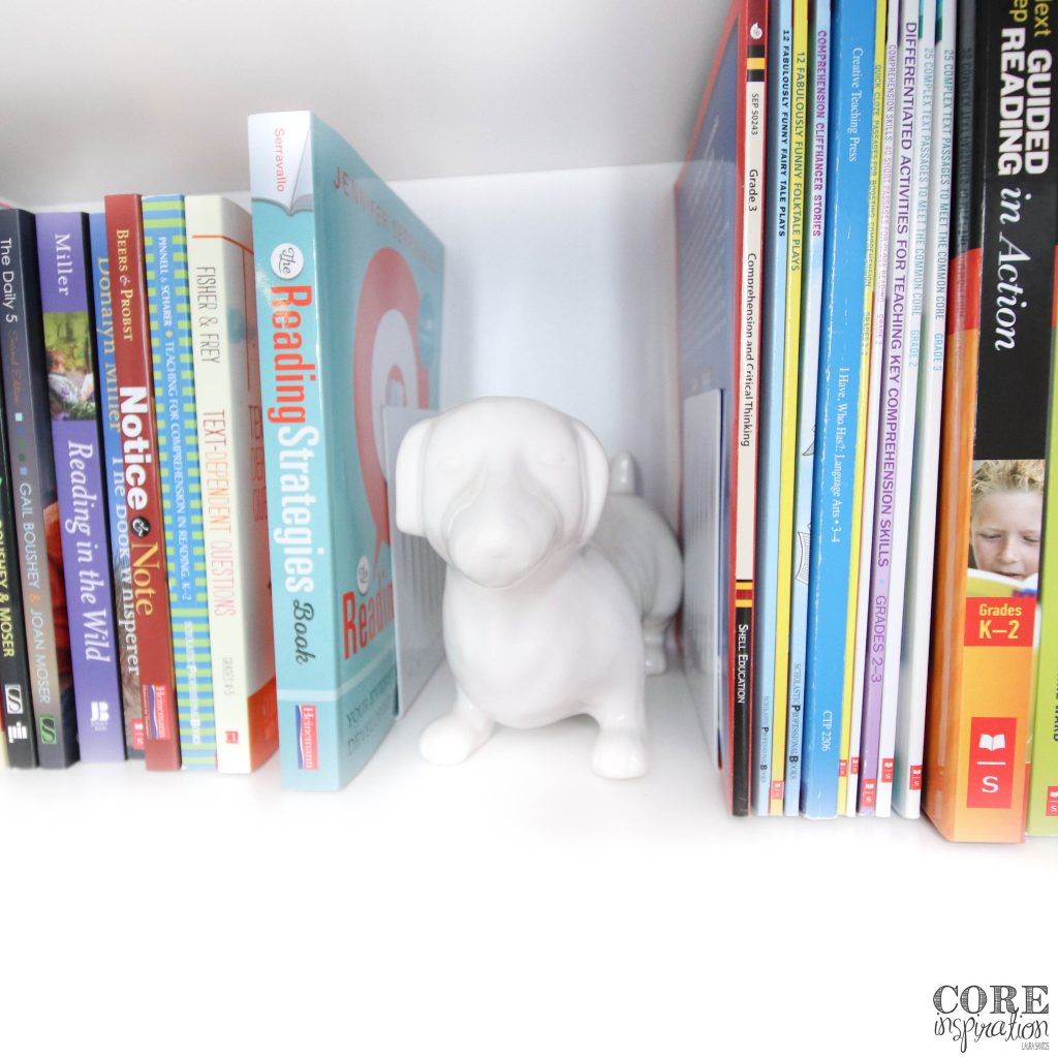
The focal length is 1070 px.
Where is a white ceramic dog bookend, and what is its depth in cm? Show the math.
Position in the image: (538, 574)
Edges: (485, 400), (602, 775)
Span in the image = sqrt((602 - 485)^2 + (775 - 400)^2) = 393 px
Actual span: about 15.5 cm
Distance from the camera = focal length * actual span / span in the image = 1070 * 15.5 / 393 = 42.2 cm
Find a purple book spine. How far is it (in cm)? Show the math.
Position in the image: (80, 479)
Edges: (62, 213), (100, 758)
Span in the image = sqrt((100 - 62)^2 + (758 - 213)^2) = 546 px
Actual span: about 22.1 cm
Distance from the camera = focal length * actual span / span in the image = 1070 * 22.1 / 546 = 43.3 cm
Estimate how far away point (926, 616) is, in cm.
37.8
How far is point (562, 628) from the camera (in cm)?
42.4
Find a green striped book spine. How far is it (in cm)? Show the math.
Position in the image: (181, 474)
Edges: (164, 194), (198, 766)
Span in the image = sqrt((198 - 164)^2 + (766 - 194)^2) = 573 px
Actual span: about 22.8 cm
Distance from the camera = focal length * actual span / span in the image = 1070 * 22.8 / 573 = 42.6 cm
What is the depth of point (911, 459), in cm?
37.4
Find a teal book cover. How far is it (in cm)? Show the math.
Position in the image: (335, 429)
Edges: (335, 132), (335, 788)
Span in the image = 788 - 132 = 656 px
Actual span: about 25.4 cm
Distance from the camera = focal length * actual span / span in the image = 1070 * 25.4 / 656 = 41.4 cm
